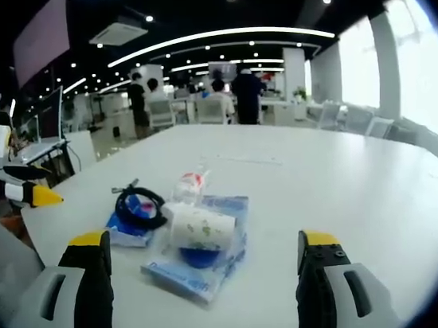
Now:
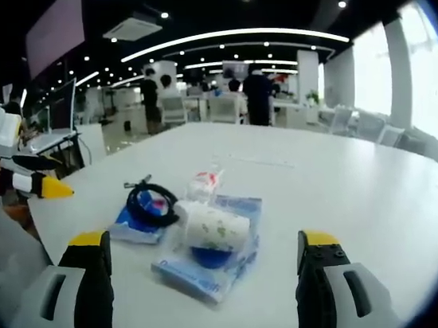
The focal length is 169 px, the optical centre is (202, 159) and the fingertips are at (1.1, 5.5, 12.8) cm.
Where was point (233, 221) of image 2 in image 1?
[218, 220]
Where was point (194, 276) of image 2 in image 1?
[183, 277]
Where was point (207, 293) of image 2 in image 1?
[196, 292]
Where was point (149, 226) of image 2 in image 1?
[137, 229]
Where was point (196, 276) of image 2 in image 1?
[185, 276]
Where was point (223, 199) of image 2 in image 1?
[210, 199]
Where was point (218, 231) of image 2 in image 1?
[203, 230]
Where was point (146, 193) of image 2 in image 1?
[134, 197]
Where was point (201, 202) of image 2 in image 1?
[186, 203]
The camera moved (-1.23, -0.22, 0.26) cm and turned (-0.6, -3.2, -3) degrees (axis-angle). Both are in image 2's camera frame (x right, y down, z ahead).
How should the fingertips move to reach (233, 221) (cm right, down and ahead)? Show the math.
Match in image 1: (218, 220)
Lens distortion: small
With the camera's turn undone = (218, 220) rotated by (0.6, 3.2, 3) degrees = (224, 219)
Shift in x = 224 - 233 = -9 px, too small to triangulate
Estimated depth ≈ 21.1 cm
Right of the camera ≈ 4.1 cm
Down from the camera ≈ 8.2 cm
From the fingertips = (right, down, depth) - fingertips = (4.1, 8.2, 21.1) - (1.1, 5.5, 12.8) = (3.0, 2.7, 8.3) cm
Would the fingertips close on that exact spot? no
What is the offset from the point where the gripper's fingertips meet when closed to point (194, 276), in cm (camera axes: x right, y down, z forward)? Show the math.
Match in image 1: (183, 277)
Lens distortion: too large to triangulate
Estimated depth ≈ 18.4 cm
Right of the camera ≈ -1.0 cm
Down from the camera ≈ 15.5 cm
From the fingertips = (right, down, depth) - fingertips = (-1.0, 15.5, 18.4) - (1.1, 5.5, 12.8) = (-2.1, 10.0, 5.6) cm
Would the fingertips close on that exact spot? no
